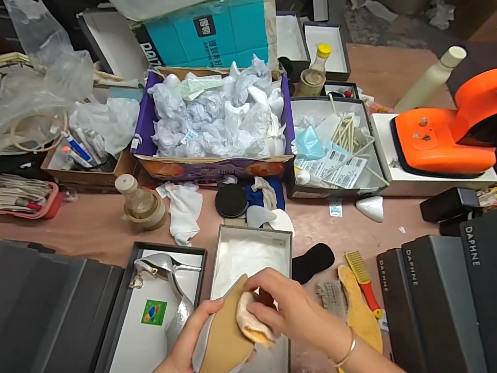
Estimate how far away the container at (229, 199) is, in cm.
64.3
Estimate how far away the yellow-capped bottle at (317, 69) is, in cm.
74.6
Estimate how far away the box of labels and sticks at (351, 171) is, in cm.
70.6
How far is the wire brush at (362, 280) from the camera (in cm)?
58.3
